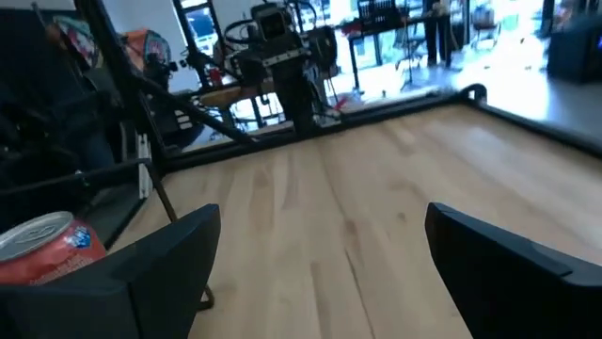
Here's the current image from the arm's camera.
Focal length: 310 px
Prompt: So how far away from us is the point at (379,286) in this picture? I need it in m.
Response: Somewhere near 0.316 m.

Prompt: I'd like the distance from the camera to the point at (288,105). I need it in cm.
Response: It's about 70.9 cm away.

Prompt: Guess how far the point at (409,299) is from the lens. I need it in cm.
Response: Close to 29.2 cm.

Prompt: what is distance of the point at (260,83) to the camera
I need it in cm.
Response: The camera is 55.1 cm from the point at (260,83).

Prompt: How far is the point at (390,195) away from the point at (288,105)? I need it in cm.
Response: I get 34.7 cm.

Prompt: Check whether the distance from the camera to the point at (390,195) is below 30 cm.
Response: nope

